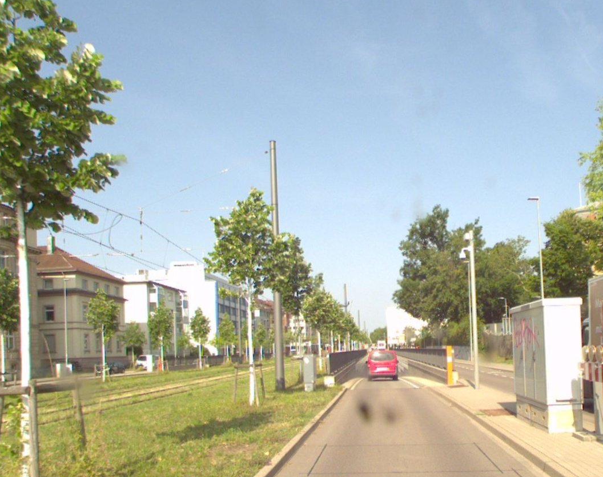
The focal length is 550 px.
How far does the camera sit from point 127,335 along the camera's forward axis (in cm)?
7370

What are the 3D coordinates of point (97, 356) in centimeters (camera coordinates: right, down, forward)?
(-2610, 1542, 7540)

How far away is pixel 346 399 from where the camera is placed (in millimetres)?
17831

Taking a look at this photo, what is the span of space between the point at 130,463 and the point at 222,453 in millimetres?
1297

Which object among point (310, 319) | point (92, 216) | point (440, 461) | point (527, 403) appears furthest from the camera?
point (310, 319)

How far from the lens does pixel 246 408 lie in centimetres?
1502

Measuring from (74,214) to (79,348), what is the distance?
2790 inches

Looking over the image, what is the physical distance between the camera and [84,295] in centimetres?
7376

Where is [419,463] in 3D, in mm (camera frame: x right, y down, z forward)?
(1578, 2916, 6839)

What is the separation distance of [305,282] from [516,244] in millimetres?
56045

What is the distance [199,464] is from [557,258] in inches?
2352

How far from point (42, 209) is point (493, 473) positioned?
19.0 ft

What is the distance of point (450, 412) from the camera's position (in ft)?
41.3

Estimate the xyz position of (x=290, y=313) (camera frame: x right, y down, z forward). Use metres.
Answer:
(-0.33, 3.37, 25.37)

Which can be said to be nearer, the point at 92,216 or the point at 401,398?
the point at 92,216

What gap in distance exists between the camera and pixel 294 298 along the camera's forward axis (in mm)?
25759

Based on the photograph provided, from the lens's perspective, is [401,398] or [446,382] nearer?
[401,398]

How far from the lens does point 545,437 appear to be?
7667mm

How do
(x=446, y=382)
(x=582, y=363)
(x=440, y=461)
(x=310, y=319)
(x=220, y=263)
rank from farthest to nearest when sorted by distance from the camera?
(x=310, y=319)
(x=446, y=382)
(x=220, y=263)
(x=582, y=363)
(x=440, y=461)

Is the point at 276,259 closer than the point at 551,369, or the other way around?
the point at 551,369

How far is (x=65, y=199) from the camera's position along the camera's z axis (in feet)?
20.4

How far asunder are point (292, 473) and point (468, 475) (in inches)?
88.6

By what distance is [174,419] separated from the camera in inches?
544
